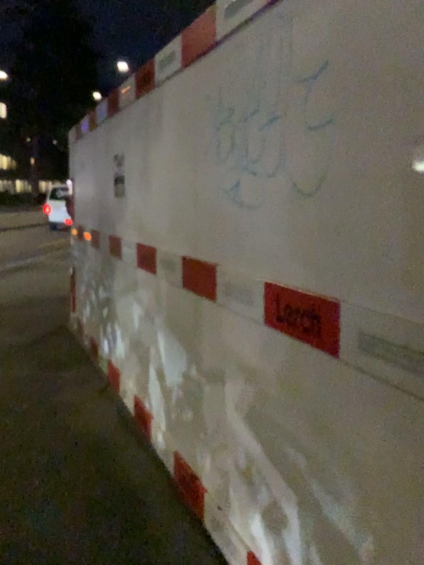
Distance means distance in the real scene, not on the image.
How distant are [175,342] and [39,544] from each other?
1.13 meters

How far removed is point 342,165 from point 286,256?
0.45 metres

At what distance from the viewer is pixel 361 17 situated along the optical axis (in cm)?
158

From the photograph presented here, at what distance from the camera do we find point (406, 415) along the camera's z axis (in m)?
1.50

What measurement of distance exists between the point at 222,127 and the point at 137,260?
168 cm

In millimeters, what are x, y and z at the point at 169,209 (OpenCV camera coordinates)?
(-217, -369, 3420)

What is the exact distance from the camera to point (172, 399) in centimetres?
349

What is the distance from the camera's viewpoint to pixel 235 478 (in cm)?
259

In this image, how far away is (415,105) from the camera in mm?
1398

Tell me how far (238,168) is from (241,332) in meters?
0.60

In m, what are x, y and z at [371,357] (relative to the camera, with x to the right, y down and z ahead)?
(0.37, 0.18, 1.60)

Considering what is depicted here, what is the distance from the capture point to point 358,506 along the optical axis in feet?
5.60

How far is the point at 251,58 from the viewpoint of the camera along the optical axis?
7.42 ft

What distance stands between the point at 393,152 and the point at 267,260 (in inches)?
31.9

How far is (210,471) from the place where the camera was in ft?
9.55

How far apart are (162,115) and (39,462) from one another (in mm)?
1921

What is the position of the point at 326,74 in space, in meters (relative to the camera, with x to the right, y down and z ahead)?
(0.30, -0.54, 1.76)

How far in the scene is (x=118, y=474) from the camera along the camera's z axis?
3395 millimetres
